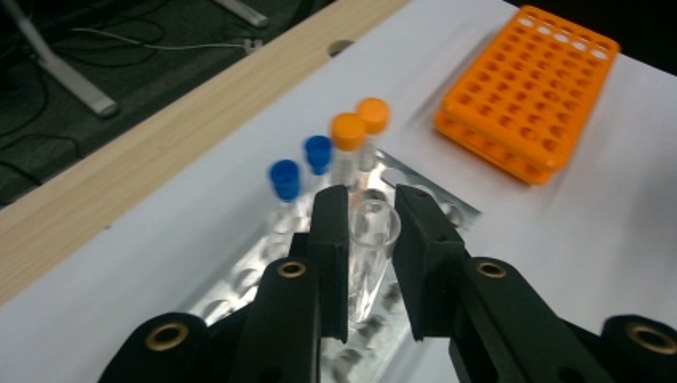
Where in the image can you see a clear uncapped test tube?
[368,240]

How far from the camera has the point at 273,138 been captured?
0.349 metres

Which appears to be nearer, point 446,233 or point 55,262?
point 446,233

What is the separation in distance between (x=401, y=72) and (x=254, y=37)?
4.191ft

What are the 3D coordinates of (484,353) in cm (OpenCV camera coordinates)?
(2.5, 2.7, 5.7)

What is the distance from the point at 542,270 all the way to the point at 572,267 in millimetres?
29

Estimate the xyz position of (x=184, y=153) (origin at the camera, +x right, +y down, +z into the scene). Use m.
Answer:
(-0.157, -0.038, 0.356)

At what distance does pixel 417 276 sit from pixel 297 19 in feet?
5.275

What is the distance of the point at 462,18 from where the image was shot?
0.494 meters

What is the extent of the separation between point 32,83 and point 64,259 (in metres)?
1.407

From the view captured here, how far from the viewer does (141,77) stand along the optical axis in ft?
4.329

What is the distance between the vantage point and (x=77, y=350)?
0.235 meters

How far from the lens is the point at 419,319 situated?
0.079 m

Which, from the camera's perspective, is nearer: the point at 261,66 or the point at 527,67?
the point at 527,67

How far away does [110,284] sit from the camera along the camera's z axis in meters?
0.260

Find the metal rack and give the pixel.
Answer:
[241, 280]

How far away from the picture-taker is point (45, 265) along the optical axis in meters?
0.284

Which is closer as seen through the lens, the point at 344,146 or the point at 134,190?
the point at 344,146

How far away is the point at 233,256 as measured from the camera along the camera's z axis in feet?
0.920
